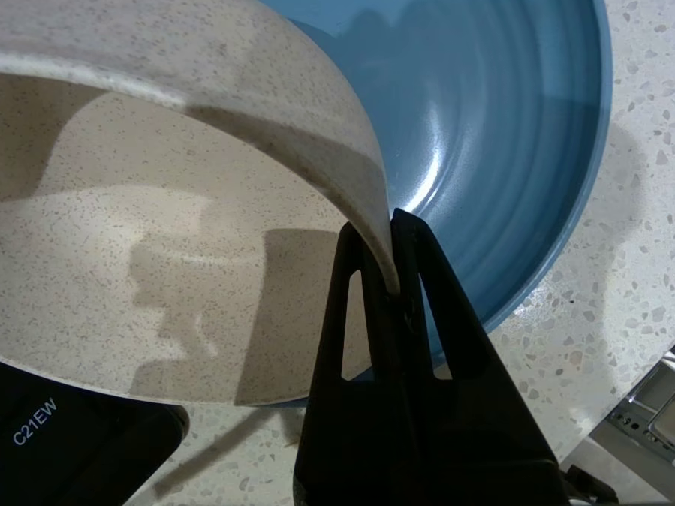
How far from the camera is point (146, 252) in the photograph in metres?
0.181

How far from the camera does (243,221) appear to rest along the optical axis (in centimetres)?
17.9

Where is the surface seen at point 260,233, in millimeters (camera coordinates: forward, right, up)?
(181, -29, 7)

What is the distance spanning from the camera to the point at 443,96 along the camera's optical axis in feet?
0.568

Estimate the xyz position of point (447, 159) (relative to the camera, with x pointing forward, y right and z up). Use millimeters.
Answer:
(172, 39, 33)

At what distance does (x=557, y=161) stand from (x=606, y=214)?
38 mm

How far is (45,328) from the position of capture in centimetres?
16.2

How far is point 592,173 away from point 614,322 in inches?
2.25

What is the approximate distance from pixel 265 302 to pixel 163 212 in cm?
5.0

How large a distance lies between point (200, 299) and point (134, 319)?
0.081 ft

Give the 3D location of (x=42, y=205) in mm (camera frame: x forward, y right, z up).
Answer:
(159, -98, 16)

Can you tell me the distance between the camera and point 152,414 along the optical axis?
7.02 inches

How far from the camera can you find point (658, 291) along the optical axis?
0.168 metres

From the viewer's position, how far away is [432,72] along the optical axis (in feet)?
0.570

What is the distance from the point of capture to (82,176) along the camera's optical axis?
0.161 metres

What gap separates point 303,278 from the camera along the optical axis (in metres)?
0.175

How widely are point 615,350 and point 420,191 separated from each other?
0.088 m

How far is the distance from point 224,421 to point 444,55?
0.508 ft
